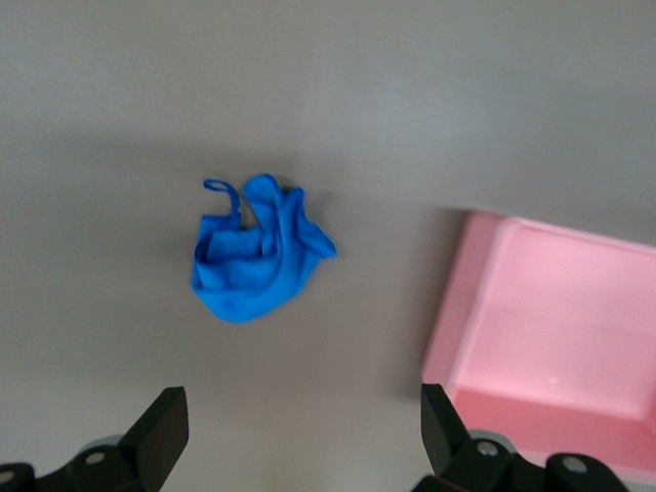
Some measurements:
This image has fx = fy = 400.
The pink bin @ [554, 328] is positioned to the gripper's right.
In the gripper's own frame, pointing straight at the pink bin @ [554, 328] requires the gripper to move down.
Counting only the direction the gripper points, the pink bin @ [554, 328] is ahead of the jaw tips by 29.1 centimetres.
